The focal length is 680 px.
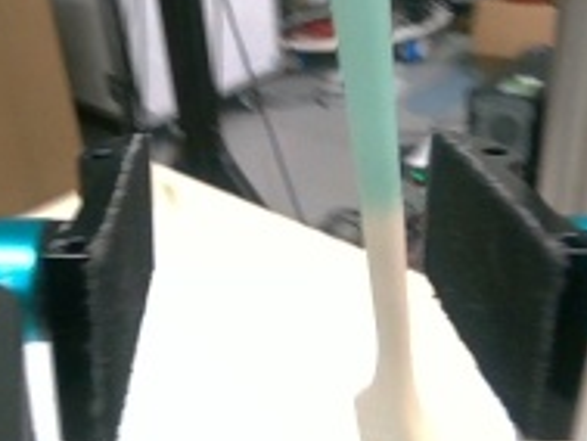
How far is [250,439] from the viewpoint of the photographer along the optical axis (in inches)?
17.27

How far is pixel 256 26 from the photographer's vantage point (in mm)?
2584

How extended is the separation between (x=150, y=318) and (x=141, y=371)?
0.062 meters

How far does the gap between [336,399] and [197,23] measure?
1194 millimetres

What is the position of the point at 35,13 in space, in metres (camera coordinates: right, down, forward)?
(-0.768, -0.614, 1.898)

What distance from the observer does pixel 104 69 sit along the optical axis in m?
2.286

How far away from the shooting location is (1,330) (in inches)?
2.38

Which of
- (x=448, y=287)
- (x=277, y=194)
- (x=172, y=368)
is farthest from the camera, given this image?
(x=277, y=194)

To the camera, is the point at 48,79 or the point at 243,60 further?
the point at 243,60

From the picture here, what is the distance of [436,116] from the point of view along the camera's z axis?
2441 mm

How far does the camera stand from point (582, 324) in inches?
3.04

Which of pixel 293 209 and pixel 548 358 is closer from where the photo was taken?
pixel 548 358

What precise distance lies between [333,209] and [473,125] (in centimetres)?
49.3

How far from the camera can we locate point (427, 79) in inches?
108.97

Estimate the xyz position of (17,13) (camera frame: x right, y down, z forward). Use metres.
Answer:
(-0.809, -0.603, 1.858)

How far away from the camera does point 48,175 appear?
6.914 ft

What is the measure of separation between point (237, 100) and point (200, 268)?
2102 millimetres

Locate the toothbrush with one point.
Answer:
(377,175)
